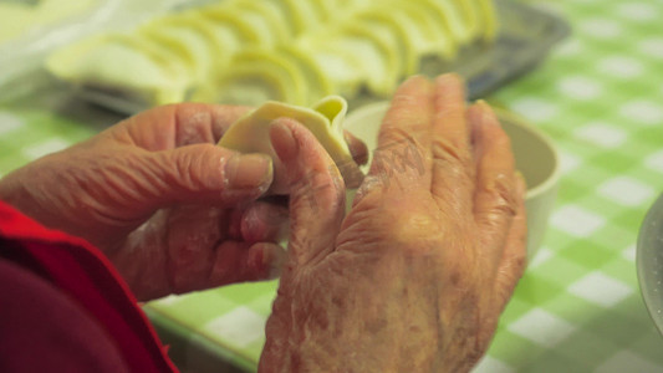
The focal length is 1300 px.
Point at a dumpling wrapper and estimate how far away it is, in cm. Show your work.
Position in the image: (307, 117)
Opposite edges: (227, 131), (342, 132)
Span in the image = sqrt((342 - 227)^2 + (132 - 131)^2) = 115 px
Real span ≈ 5.2 cm
Depth = focal length * real span / span in the image = 1300 * 5.2 / 115 = 58.8 cm
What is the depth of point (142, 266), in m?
0.635
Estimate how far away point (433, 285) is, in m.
0.518
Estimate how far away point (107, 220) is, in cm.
60.3
